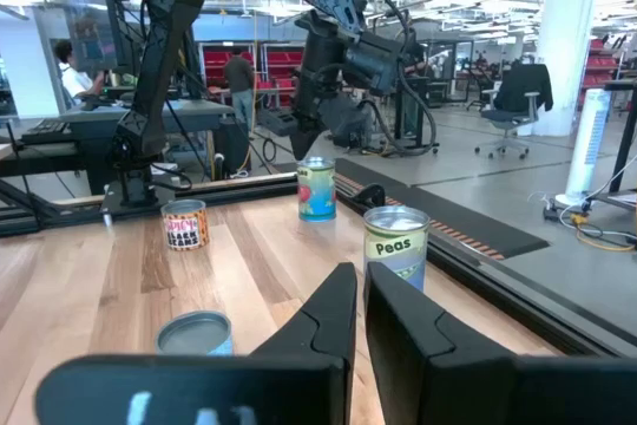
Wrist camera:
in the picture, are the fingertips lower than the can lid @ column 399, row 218 Yes.
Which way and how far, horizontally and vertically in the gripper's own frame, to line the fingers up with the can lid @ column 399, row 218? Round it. The in-plane displacement from the gripper axis to the can lid @ column 399, row 218 amounts to 6cm right and 9cm down.
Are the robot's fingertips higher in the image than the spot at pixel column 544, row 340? Yes.
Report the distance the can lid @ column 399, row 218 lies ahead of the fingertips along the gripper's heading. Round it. In the gripper's forward direction, the gap from the tips to the can lid @ column 399, row 218 measures 27cm.
